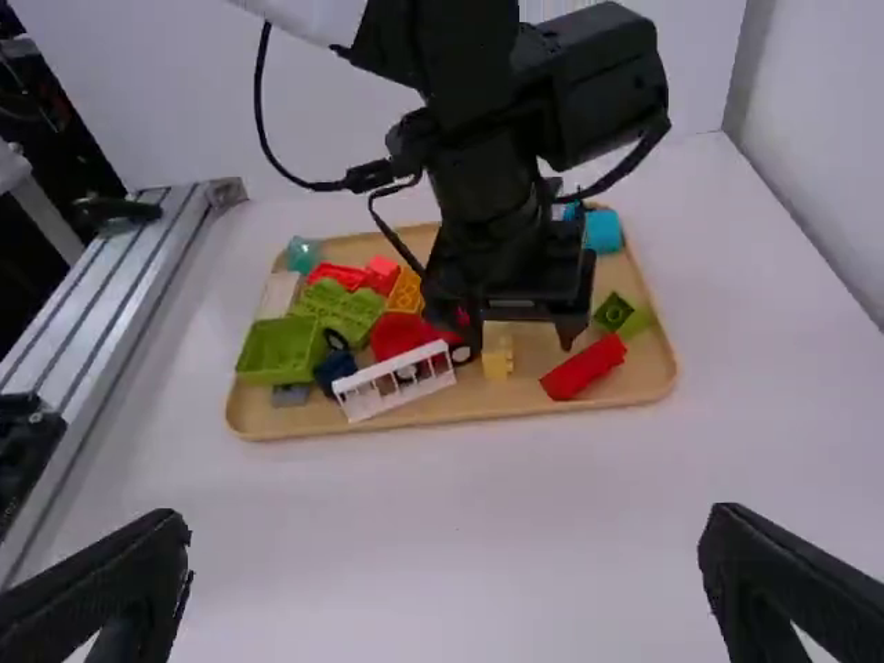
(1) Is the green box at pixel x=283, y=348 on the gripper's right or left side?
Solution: left
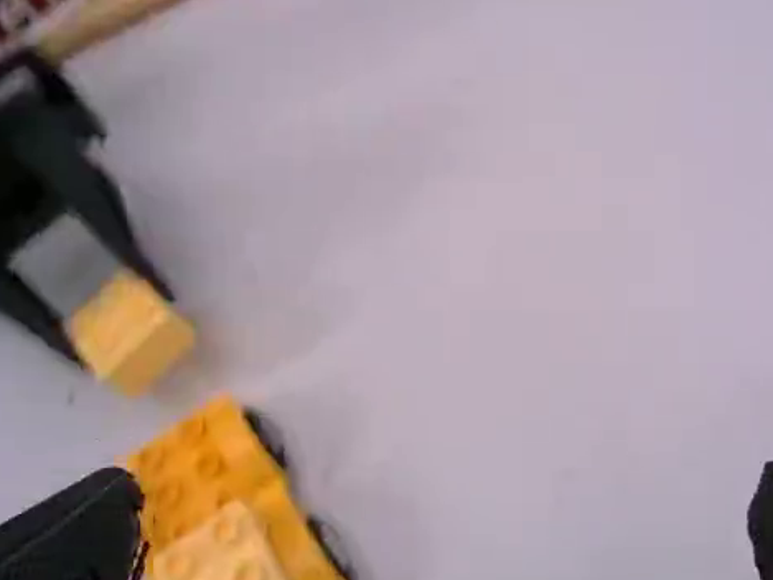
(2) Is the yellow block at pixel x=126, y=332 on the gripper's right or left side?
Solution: left
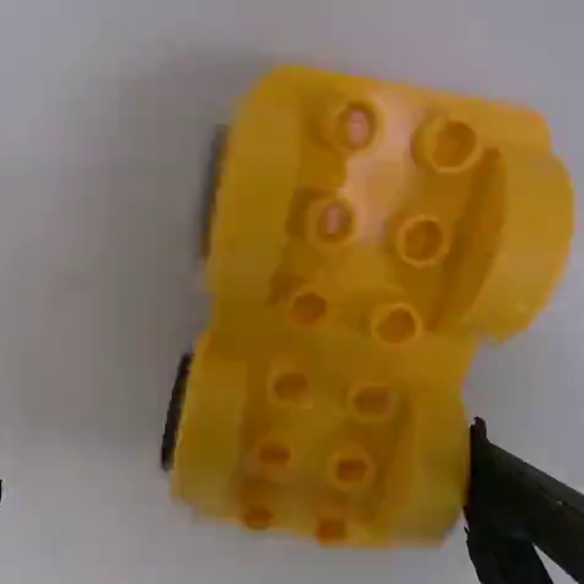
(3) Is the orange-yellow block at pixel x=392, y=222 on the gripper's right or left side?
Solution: right
